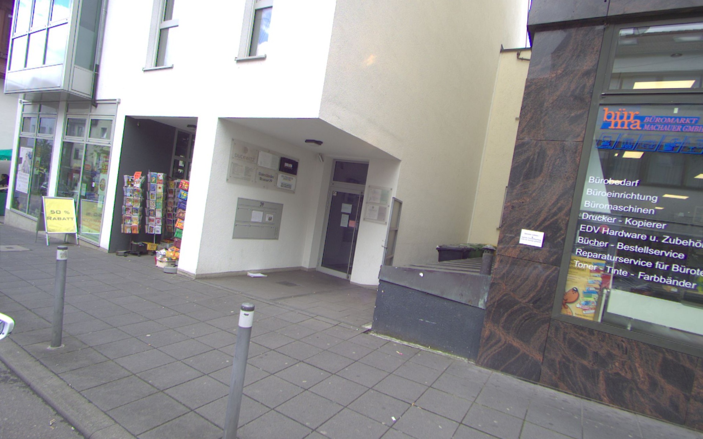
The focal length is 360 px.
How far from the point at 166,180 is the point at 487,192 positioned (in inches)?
432

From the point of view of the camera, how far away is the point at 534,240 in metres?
3.75

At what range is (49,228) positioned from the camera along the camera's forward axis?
8.70 m

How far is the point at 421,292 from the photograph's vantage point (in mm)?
4415

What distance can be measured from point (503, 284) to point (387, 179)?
4.67 metres

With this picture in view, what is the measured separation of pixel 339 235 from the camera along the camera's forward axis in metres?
13.0

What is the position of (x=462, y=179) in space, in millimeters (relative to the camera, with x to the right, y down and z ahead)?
(3722, -1633, 12235)

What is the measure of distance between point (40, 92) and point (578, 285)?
40.3 ft

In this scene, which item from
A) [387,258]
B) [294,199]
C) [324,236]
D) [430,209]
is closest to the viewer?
[387,258]

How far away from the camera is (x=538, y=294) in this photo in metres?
3.65

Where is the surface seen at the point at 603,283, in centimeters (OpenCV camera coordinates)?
(247, 51, 356)

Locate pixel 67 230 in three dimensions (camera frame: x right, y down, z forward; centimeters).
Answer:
(-711, 3, 901)

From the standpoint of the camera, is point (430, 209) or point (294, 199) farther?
point (430, 209)

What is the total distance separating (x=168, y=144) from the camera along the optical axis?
914 centimetres

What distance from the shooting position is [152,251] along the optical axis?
8.76m

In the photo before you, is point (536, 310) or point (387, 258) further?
point (387, 258)

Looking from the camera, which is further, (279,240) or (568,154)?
(279,240)

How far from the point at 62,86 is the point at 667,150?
36.8ft

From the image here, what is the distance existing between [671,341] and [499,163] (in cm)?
1116

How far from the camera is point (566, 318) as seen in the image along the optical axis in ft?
11.6

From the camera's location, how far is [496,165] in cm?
1376

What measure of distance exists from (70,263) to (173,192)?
9.16ft

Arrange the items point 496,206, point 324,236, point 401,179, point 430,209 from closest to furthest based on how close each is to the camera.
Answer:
point 401,179, point 324,236, point 430,209, point 496,206
